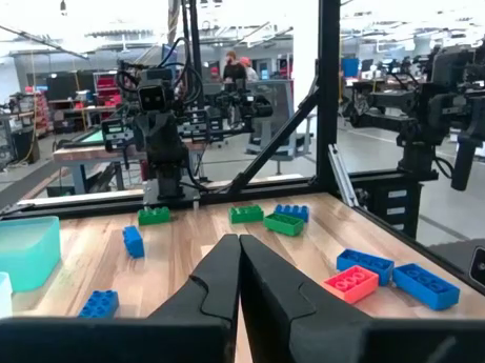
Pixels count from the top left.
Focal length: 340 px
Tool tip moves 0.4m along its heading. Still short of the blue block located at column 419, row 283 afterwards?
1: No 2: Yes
1: No
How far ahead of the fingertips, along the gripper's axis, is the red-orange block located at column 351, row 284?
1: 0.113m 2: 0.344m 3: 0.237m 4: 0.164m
3: 0.237m
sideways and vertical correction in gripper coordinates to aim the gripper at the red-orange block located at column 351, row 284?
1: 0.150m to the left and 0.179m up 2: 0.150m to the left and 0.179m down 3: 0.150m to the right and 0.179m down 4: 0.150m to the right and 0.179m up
3: 0.150m to the right and 0.179m down
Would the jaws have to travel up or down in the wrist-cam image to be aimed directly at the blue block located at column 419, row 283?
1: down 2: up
1: down
